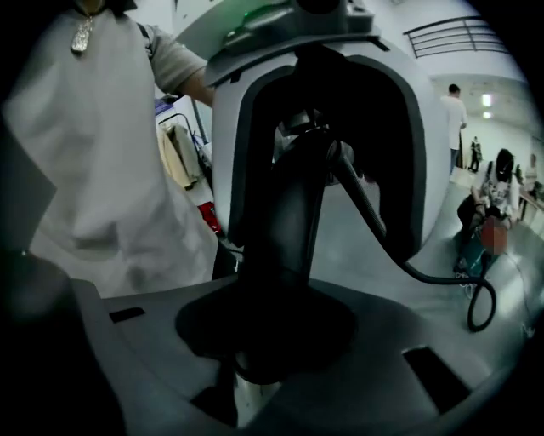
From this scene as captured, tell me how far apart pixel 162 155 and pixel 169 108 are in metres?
0.767

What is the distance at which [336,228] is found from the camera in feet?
4.269

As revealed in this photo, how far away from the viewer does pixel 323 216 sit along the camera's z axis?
153.9 cm

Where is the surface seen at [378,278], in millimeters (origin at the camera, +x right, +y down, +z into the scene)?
(800, 480, 707)

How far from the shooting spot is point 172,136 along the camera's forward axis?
3.184 ft

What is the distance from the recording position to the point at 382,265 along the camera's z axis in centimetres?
77.9

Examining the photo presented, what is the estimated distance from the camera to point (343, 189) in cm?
204.1

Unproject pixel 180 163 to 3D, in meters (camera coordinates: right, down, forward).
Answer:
(-0.824, -0.458, 1.030)

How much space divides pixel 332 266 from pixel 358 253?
0.271 metres

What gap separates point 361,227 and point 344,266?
55.1cm

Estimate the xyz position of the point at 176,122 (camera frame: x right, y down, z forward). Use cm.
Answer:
(-93.8, -92.2, 98.2)

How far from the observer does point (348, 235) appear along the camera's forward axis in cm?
116.5

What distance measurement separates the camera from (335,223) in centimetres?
137.4

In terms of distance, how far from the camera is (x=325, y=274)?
0.892 meters

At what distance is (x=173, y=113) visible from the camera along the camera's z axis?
1077 mm
